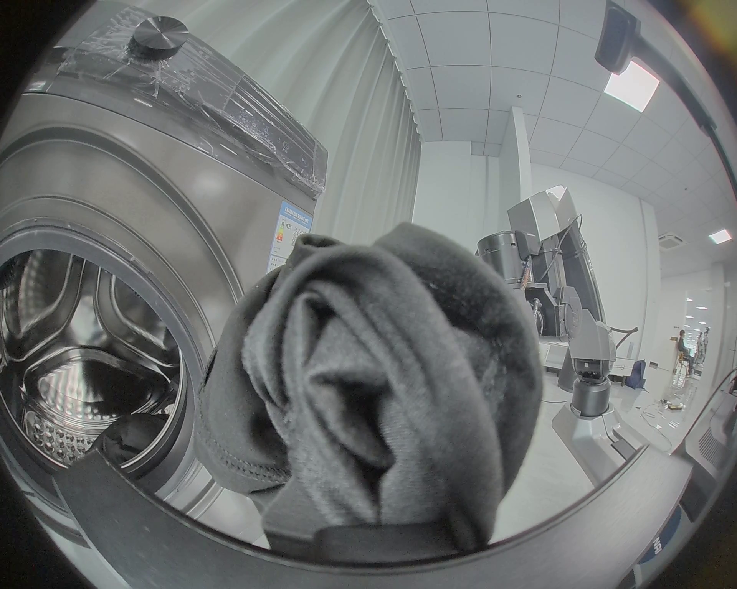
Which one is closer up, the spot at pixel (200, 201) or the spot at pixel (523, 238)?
the spot at pixel (200, 201)

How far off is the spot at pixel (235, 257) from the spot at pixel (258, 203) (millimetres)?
67mm

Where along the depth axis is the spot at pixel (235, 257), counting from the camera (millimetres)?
192mm

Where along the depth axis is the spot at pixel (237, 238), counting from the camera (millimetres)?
188mm

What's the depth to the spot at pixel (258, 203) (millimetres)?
200mm

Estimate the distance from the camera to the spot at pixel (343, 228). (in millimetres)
1117mm

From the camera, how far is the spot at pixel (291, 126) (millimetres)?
210mm

